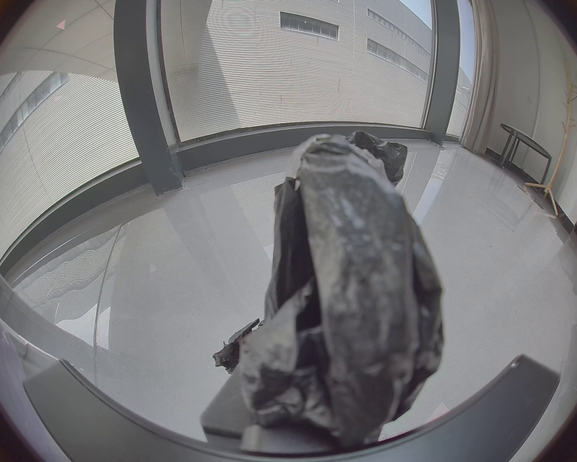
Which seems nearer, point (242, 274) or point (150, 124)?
point (242, 274)

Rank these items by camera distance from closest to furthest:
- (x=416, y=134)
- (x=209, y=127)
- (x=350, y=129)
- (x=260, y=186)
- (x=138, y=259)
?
(x=138, y=259) → (x=260, y=186) → (x=209, y=127) → (x=350, y=129) → (x=416, y=134)

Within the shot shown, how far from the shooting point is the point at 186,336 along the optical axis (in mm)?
123

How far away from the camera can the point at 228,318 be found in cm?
13.8

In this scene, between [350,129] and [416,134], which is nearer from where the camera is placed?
[350,129]

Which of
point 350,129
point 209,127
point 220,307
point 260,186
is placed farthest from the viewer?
point 350,129

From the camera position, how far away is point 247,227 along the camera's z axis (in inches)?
8.82

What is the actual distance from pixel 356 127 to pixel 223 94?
46.5 cm

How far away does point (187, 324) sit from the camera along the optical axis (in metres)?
0.132

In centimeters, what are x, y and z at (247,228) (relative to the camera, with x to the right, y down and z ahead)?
(-5.6, -0.4, 22.3)

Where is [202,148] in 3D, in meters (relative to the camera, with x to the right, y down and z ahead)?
(-0.214, -0.202, 0.359)

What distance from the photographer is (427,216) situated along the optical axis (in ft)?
0.754

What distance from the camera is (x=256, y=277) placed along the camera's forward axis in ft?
0.555

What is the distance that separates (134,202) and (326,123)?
657mm

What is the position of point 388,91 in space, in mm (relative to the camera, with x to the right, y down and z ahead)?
(470, -655, 562)

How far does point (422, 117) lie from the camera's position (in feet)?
2.497

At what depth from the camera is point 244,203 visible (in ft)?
0.874

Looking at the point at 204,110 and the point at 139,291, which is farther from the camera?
the point at 204,110

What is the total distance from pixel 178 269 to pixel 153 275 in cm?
3.6

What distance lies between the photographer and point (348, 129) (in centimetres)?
52.2

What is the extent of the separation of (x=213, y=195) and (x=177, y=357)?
0.833ft

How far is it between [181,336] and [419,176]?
54.0 centimetres

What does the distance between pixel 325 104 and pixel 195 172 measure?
49.9 cm
